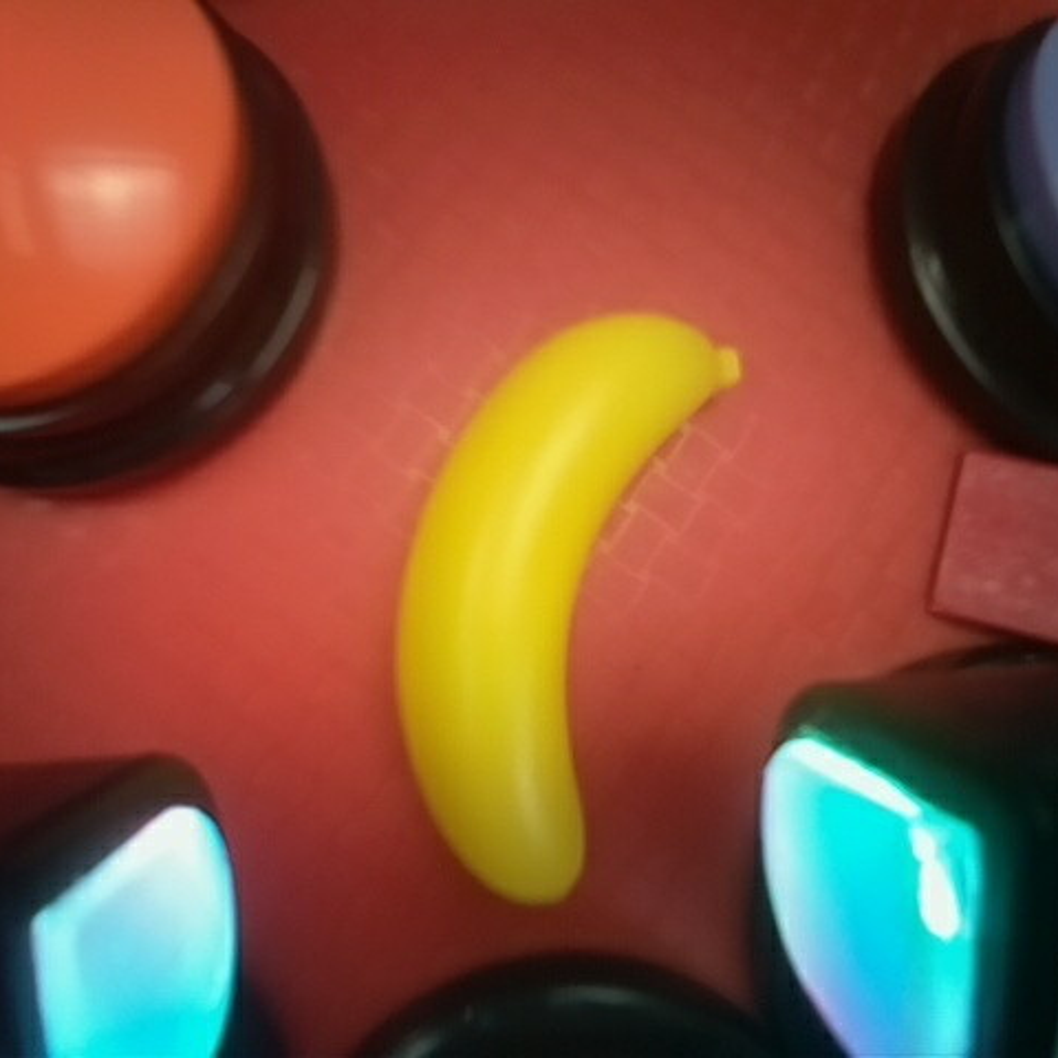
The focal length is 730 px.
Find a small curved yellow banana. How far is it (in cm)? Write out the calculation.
Pixel: (545, 461)
Opposite edges: (451, 847), (622, 317)
Size in pixels = √((622 - 451)² + (847 - 317)²) = 557 px
True size ≈ 8.0 cm
Depth = focal length × true size / size in pixels = 730 × 8.0 / 557 = 10.5 cm
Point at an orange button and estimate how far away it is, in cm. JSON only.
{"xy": [45, 155], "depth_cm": 9.0}
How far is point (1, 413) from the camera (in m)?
0.098
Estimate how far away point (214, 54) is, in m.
0.094
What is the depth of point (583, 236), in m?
0.126
